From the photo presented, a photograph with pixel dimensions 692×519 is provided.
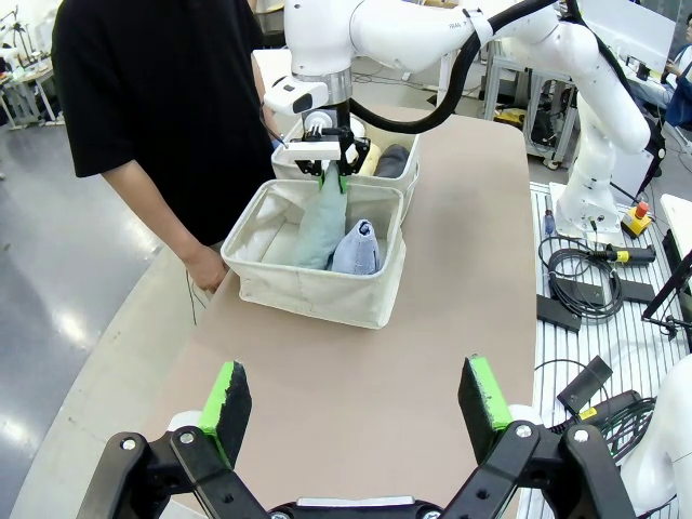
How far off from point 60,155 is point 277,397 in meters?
3.863

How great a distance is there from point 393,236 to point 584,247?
675 millimetres

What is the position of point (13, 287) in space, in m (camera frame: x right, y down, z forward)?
(-2.225, 0.155, 1.955)

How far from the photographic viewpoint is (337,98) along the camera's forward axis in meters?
0.512

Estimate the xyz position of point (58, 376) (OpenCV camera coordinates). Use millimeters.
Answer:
(-1435, 567, 1542)

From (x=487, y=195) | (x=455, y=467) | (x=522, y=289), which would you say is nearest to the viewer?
(x=455, y=467)

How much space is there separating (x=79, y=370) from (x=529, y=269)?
194.3 cm

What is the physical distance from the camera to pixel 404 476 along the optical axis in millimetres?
500

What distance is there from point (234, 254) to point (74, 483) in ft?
4.739

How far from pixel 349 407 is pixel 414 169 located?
497 millimetres

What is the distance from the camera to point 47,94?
11.526 ft

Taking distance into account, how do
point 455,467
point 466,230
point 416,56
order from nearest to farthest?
1. point 416,56
2. point 455,467
3. point 466,230

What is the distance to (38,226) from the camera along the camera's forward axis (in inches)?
91.98

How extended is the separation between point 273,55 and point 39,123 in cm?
421.8

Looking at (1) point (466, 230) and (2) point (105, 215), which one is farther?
(2) point (105, 215)

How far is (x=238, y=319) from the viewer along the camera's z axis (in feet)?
2.249

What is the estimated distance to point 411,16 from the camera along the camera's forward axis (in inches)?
16.45

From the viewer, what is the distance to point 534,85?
207.9cm

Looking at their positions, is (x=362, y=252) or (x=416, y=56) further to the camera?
(x=362, y=252)

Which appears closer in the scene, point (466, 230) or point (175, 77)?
point (175, 77)

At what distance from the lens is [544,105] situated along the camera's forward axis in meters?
2.445

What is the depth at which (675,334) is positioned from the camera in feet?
2.243

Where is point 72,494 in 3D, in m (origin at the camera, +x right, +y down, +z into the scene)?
(-1.152, 0.980, 1.159)
